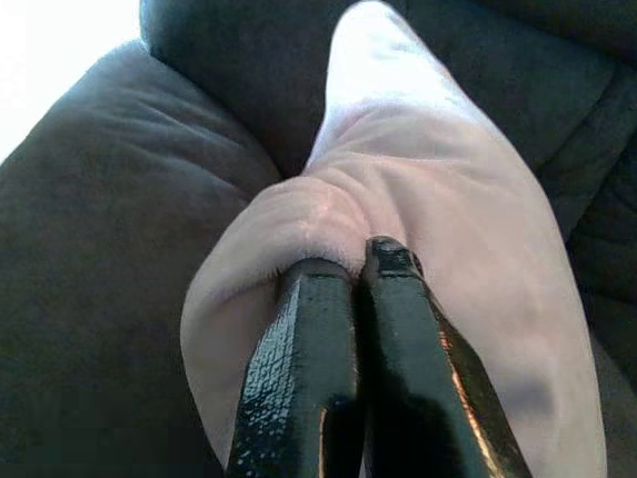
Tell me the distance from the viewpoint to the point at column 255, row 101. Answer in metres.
0.477 m from the camera.

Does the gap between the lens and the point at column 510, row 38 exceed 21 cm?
Yep.

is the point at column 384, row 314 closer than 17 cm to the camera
Yep.

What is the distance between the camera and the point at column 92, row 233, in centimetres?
That's 28.3 cm.

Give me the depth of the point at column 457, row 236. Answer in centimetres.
12.8 cm, roughly.

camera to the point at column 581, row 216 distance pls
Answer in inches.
Estimated at 27.0 in.

